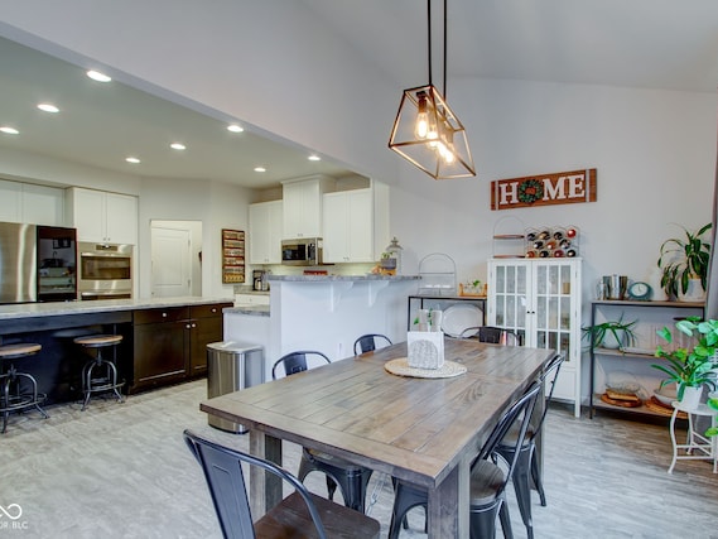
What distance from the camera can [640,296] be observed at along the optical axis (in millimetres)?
3406

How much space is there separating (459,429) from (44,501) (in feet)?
7.99

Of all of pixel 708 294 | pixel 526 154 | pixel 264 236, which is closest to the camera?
pixel 708 294

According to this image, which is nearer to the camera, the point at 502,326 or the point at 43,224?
the point at 502,326

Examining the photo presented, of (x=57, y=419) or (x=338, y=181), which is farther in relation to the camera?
(x=338, y=181)

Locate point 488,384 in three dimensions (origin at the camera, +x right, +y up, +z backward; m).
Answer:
(0.62, -0.55, -1.83)

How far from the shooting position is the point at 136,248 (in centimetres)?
605

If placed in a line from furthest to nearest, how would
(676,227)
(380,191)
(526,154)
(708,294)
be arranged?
(380,191)
(526,154)
(676,227)
(708,294)

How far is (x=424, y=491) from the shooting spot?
1.44 m

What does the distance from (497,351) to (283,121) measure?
7.57 feet

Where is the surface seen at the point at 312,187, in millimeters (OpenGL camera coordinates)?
(-707, 1252, -5961)

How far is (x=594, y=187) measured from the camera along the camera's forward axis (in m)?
3.67

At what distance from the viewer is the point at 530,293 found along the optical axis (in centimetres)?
370

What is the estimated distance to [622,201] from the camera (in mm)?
3566

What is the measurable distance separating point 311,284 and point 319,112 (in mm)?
1505

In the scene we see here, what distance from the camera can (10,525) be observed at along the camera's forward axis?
2057 mm

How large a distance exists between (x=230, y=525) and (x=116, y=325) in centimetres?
368

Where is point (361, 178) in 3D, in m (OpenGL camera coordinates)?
(0.04, 1.39, -5.95)

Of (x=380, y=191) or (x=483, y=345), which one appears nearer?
(x=483, y=345)

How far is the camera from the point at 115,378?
13.0ft

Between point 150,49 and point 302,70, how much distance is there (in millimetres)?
1335

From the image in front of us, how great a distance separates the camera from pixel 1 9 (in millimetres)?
1618

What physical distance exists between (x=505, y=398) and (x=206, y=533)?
163cm
